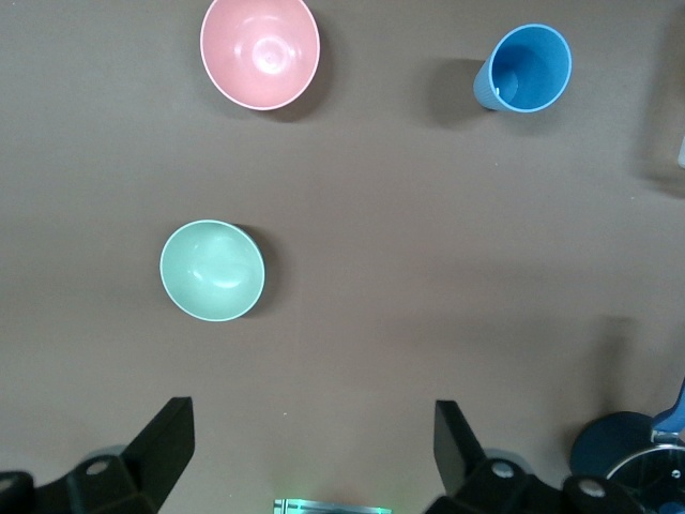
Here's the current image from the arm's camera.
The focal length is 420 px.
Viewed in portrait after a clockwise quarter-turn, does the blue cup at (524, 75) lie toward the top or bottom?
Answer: bottom
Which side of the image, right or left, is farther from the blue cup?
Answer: left
